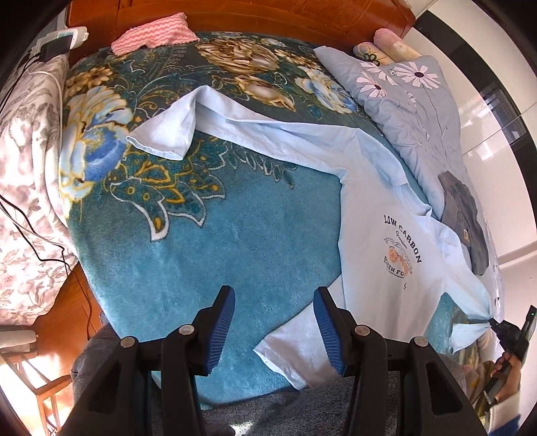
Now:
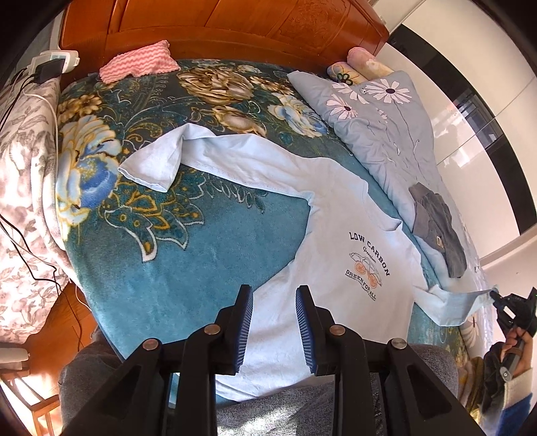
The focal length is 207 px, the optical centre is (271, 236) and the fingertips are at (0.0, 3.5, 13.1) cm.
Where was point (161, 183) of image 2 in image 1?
[175, 151]
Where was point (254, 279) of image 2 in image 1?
[281, 264]
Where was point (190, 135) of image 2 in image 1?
[208, 100]
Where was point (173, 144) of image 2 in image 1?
[186, 106]
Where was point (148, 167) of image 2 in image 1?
[160, 135]
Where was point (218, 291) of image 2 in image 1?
[239, 277]
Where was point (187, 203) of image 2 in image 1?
[205, 174]
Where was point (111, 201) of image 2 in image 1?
[119, 173]
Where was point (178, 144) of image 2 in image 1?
[191, 106]
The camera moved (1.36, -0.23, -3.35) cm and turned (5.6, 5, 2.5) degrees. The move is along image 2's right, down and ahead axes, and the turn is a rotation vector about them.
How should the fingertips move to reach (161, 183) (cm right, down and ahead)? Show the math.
In image 1: (175, 151)
Lens distortion: too large to triangulate
Depth ≈ 22.3 cm
Right of the camera ≈ -13.7 cm
Down from the camera ≈ -6.5 cm
Offset = (right, down, depth) - fingertips = (-13.7, -6.5, 22.3) - (0.0, 3.5, 13.1) = (-13.7, -10.0, 9.2) cm
Between the fingers? no
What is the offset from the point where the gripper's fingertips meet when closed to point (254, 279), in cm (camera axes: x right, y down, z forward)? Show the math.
In image 1: (281, 264)
Lens distortion: small
Corrected for the turn = (281, 264) rotated by (-5.6, -5, -2.5) degrees = (265, 285)
Shift in x = 265 - 254 = 11 px
Pixels from centre = 265 - 271 = -6 px
Depth = (focal length × move right - pixels from centre × move ahead) / shift = (207 × 1.36 - (-6) × (-3.35)) / 11 = (281.52 - 20.1) / 11 = 261.42 / 11 = 23.8 cm
Right of the camera ≈ -2.0 cm
Down from the camera ≈ 5.1 cm
Offset = (right, down, depth) - fingertips = (-2.0, 5.1, 23.8) - (0.0, 3.5, 13.1) = (-2.0, 1.6, 10.7) cm
Between the fingers? no
